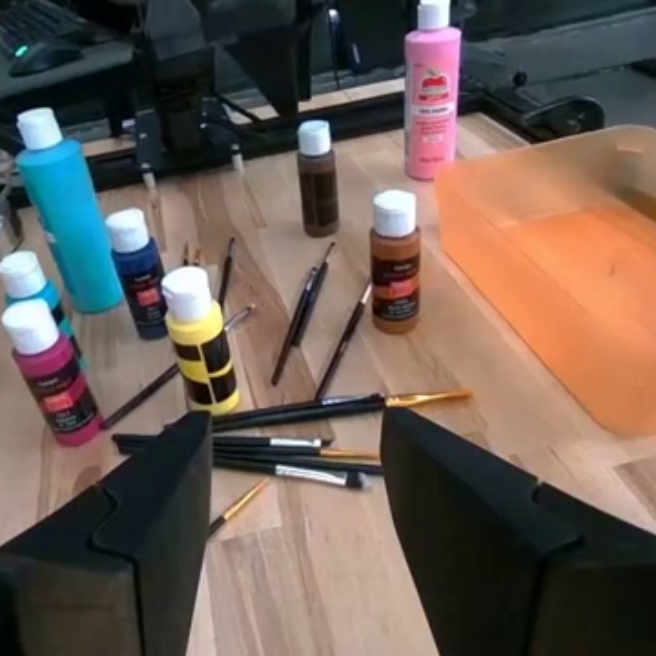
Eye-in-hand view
- Select false or true: the yellow bottle seen at (192,308) is to the right of the pink-red bottle seen at (434,42).
1: false 2: true
- 1: false
- Which of the pink-red bottle seen at (434,42) or the yellow bottle seen at (192,308) could a straight wire from the camera reach only using the longer length?
1: the yellow bottle 2: the pink-red bottle
- 2: the pink-red bottle
- Which way would a fan aimed from the yellow bottle seen at (192,308) at the brown bottle seen at (394,235) push the air, left or right as seen by the camera?
1: right 2: left
- 1: right
- Would the camera flash's light be stronger by the time it reached the yellow bottle seen at (192,308) than at the pink-red bottle seen at (434,42)?
1: yes 2: no
- 1: yes
